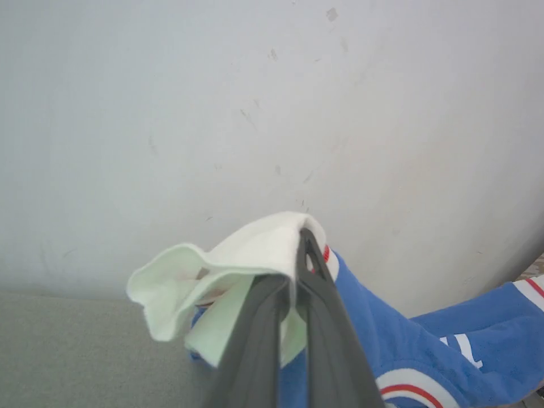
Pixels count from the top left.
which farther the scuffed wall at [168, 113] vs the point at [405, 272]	The point at [405, 272]
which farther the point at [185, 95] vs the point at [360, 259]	The point at [360, 259]
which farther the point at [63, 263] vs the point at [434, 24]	The point at [63, 263]
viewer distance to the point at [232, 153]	18.2 inches
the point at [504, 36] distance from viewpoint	17.6 inches
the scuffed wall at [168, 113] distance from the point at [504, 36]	23.5 inches
